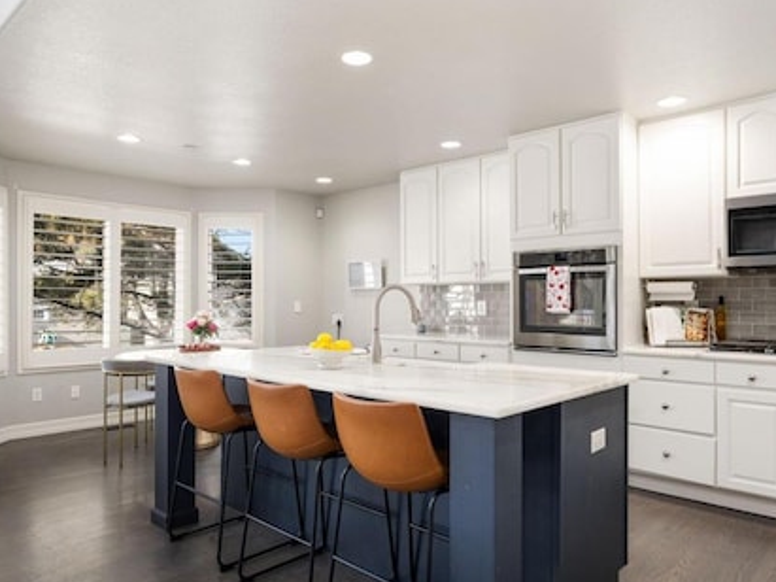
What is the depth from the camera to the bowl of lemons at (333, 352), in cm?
283.8
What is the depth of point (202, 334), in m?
3.61
